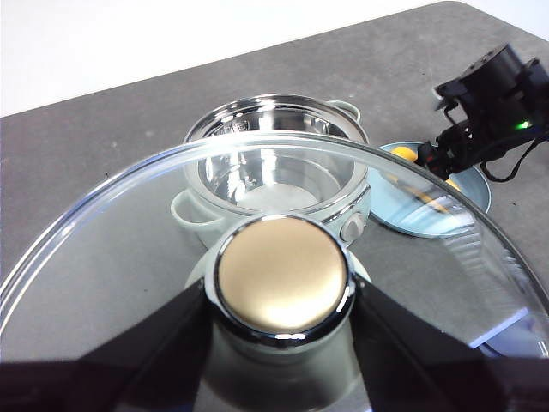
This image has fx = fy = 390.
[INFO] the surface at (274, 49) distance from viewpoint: 94.5 centimeters
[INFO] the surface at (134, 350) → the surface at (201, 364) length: 3.3 centimeters
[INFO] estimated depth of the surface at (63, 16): 71.3 centimeters
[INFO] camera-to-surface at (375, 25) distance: 101.8 centimeters
